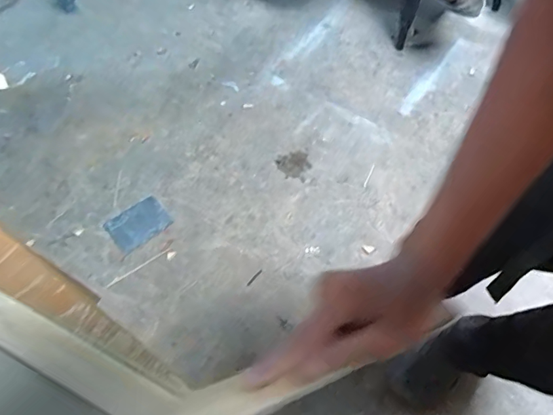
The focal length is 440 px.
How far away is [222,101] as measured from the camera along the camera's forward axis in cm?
144.6

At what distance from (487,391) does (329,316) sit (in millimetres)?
883

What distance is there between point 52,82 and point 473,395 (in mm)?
1532

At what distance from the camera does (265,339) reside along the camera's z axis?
1.078m

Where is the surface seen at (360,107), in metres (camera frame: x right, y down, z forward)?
(0.267, -0.315, 1.398)

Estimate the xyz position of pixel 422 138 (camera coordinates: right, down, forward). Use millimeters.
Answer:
(446, -209, 1331)

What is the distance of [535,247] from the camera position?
18.73 inches

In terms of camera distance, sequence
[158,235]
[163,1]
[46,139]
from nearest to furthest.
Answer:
[158,235]
[46,139]
[163,1]

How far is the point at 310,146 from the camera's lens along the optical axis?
4.398ft

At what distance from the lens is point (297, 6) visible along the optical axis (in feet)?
5.367

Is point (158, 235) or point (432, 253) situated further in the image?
point (158, 235)

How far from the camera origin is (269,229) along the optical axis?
4.013 feet

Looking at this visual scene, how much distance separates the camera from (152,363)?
29.5 centimetres

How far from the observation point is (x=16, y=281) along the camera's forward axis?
0.331 m

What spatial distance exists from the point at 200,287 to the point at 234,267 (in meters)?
0.103

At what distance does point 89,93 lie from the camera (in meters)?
1.479

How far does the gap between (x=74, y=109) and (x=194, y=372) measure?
93.2cm

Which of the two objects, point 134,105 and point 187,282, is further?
point 134,105

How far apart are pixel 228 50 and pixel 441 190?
137.0 centimetres

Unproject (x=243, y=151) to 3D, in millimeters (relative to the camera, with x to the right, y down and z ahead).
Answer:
(-98, -167, 1346)

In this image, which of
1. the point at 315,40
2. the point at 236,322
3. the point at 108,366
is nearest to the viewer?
the point at 108,366

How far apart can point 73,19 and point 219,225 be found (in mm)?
1015

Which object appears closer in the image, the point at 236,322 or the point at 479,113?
the point at 479,113
